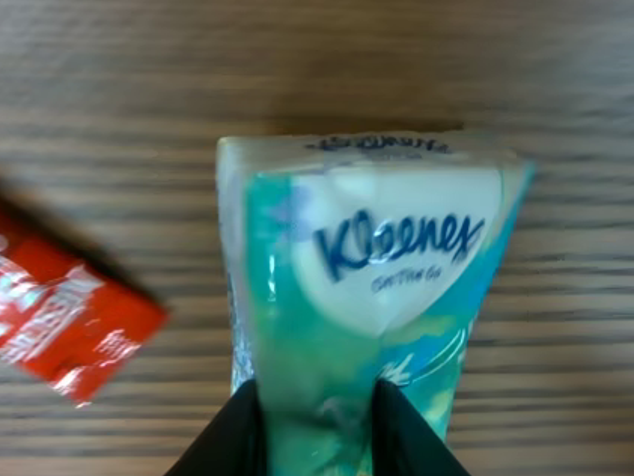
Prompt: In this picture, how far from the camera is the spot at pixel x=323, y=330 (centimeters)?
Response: Around 8 cm.

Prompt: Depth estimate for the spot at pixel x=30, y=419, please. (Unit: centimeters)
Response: 13 cm or so.

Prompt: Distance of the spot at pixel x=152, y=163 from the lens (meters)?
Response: The camera is 0.10 m from the spot at pixel x=152, y=163.

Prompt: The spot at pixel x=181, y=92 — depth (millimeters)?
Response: Somewhere near 94 mm.

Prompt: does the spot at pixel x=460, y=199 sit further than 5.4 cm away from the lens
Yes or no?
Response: Yes.

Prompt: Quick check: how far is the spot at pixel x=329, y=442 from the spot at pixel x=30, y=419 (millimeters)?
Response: Around 87 mm, point to point.

